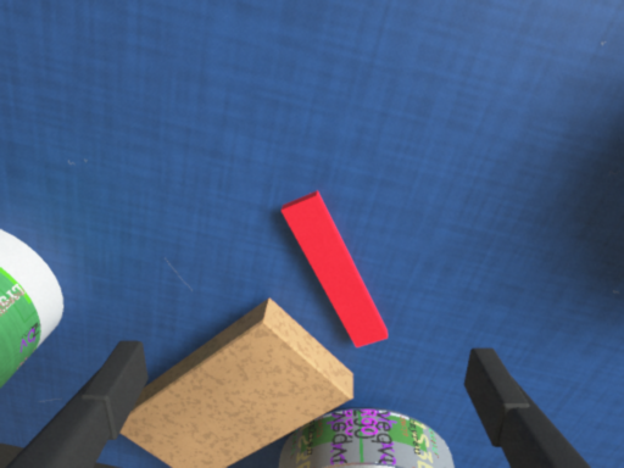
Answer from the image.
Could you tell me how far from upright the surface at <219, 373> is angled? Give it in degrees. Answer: 90
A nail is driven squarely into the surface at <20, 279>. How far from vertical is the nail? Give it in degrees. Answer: 89
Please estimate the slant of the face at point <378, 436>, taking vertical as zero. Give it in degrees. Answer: 0
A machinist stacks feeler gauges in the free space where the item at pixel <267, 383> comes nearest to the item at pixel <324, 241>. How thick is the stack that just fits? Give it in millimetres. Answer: 13
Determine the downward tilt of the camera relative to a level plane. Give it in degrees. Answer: 62
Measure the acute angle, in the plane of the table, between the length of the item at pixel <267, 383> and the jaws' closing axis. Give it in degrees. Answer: 43
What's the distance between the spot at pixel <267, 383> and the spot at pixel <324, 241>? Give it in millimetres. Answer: 66
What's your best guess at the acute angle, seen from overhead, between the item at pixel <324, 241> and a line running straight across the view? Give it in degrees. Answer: 65
